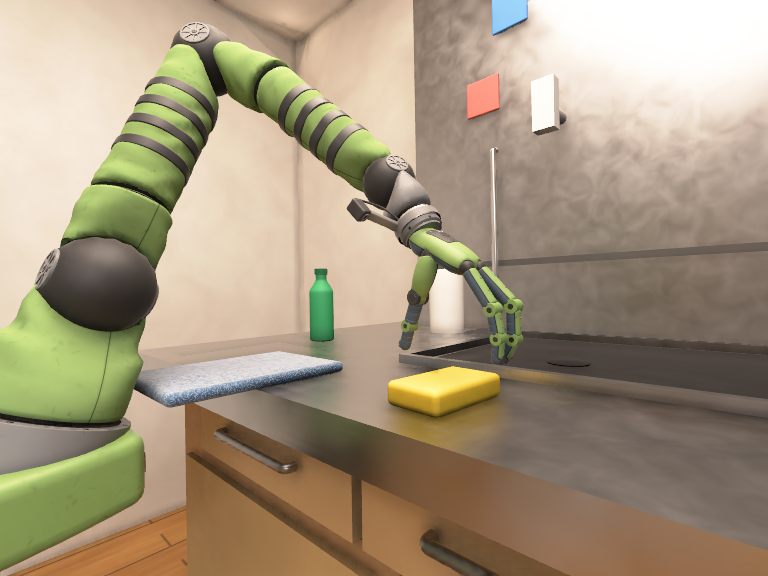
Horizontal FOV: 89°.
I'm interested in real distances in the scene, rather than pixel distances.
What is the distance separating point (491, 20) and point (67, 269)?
1440 millimetres

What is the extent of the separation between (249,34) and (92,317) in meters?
2.352

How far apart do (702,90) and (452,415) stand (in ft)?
3.494

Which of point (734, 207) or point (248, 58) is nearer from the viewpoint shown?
point (248, 58)

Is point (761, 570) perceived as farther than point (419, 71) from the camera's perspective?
No

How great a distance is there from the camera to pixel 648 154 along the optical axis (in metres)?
1.022

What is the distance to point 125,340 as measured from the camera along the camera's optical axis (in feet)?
1.579

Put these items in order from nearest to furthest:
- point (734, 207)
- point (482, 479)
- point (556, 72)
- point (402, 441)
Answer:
1. point (482, 479)
2. point (402, 441)
3. point (734, 207)
4. point (556, 72)

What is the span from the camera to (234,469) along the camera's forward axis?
2.673ft

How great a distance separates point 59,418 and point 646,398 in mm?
647

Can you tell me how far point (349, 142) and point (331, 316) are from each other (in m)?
0.609

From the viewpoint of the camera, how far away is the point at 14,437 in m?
0.372

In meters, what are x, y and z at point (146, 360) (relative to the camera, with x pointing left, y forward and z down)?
(0.538, 0.887, 0.164)

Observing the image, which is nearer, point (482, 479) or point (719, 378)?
point (482, 479)

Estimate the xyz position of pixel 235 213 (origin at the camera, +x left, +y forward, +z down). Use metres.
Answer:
(0.814, 2.149, -0.409)

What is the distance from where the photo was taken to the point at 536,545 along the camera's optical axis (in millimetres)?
284

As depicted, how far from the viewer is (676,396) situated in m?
0.445

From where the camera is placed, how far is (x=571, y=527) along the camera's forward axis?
0.877 feet

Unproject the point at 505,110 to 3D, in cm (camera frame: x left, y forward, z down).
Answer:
(-40.0, 129.0, -58.4)

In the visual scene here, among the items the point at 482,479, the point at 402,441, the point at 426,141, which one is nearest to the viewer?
the point at 482,479

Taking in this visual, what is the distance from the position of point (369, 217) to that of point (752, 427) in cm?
45.0

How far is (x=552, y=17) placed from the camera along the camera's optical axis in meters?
1.185

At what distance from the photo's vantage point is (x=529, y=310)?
48.85 inches
